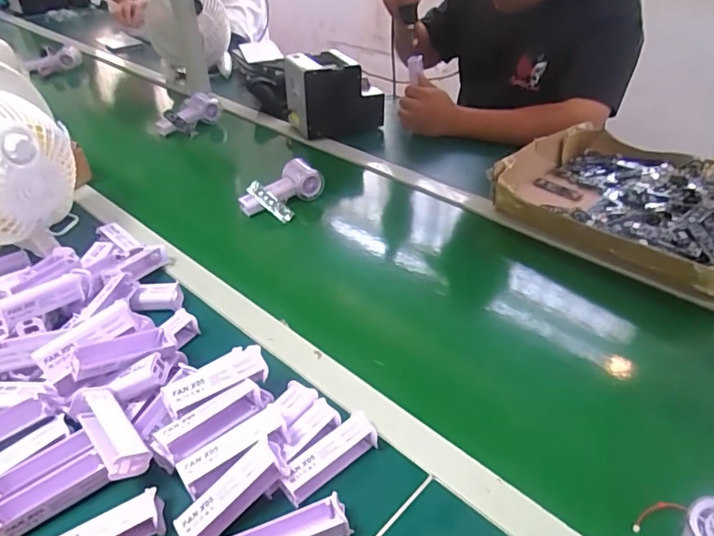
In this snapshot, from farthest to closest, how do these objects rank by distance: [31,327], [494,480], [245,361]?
[31,327] > [245,361] > [494,480]

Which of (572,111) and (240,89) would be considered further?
(240,89)

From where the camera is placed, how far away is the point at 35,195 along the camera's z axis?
0.732 metres

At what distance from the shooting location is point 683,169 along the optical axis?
840mm

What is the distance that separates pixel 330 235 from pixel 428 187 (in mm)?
1506

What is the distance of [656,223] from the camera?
745 millimetres

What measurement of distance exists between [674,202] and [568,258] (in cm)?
16.9

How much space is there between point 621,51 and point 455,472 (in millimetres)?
941

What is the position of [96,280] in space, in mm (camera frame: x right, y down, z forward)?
(-337, 17, 691)

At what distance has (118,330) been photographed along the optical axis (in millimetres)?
573

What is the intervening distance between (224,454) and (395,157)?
2.726 ft

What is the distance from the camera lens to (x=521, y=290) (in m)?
2.233

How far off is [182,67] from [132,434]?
1256 millimetres

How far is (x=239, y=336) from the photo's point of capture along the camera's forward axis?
0.657m

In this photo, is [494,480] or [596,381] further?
[596,381]

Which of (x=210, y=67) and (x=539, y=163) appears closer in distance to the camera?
(x=539, y=163)

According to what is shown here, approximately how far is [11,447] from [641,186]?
90.2cm

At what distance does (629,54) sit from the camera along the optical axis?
41.07 inches

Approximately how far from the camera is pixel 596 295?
32.16 inches

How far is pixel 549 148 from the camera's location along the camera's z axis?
963 mm

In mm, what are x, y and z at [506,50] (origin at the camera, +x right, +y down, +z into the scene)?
(373, -540, 1296)

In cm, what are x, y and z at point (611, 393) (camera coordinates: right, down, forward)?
(84.1, 41.7, 169.0)

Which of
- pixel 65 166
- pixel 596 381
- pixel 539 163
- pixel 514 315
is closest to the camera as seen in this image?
pixel 65 166
